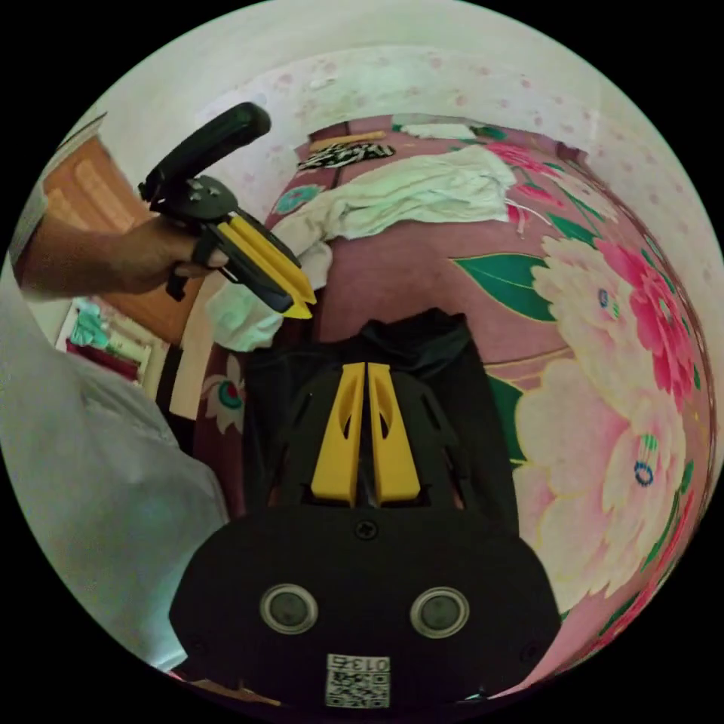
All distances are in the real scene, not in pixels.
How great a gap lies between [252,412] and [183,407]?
6.098 feet

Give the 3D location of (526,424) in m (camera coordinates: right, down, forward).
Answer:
(0.217, 0.076, 0.224)

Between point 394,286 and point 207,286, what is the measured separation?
2.579 metres

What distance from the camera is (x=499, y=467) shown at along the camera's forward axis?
0.688ft

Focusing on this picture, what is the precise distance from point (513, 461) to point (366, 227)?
472mm

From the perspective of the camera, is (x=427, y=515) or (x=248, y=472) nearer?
(x=427, y=515)

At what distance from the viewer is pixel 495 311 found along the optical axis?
289 millimetres

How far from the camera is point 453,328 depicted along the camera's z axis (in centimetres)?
27.0

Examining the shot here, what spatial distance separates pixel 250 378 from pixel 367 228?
1.169 ft

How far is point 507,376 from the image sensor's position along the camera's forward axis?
25.1cm

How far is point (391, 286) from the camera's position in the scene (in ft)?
1.085

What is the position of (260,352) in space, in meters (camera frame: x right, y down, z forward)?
(-0.159, -0.023, 0.304)

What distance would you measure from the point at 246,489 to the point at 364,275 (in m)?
0.389

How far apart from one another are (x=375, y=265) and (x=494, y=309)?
217 millimetres

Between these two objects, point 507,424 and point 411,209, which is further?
point 411,209

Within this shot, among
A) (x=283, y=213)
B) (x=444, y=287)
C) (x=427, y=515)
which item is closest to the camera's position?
(x=427, y=515)

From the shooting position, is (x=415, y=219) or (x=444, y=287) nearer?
(x=444, y=287)

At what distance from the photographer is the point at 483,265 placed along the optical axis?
12.80 inches

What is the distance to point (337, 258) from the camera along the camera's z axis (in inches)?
14.81

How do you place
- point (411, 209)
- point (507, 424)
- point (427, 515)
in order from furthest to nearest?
point (411, 209) → point (507, 424) → point (427, 515)

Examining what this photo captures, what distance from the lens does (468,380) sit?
25.4 cm

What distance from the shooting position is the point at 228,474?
26.3 cm

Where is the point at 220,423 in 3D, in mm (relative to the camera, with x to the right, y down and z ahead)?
(-237, 93, 296)
